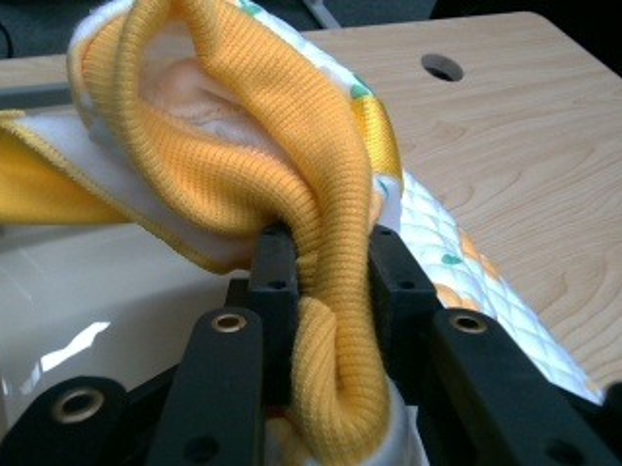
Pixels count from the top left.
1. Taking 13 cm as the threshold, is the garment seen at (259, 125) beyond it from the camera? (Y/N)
N
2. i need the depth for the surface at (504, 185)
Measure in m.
Approximately 0.377 m.
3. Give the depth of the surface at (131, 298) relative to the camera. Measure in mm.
232 mm, roughly.
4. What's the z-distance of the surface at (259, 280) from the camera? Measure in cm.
Around 7.9 cm.
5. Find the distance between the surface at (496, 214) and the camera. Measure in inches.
Somewhere near 14.0 in.
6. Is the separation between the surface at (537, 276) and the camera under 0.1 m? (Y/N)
N
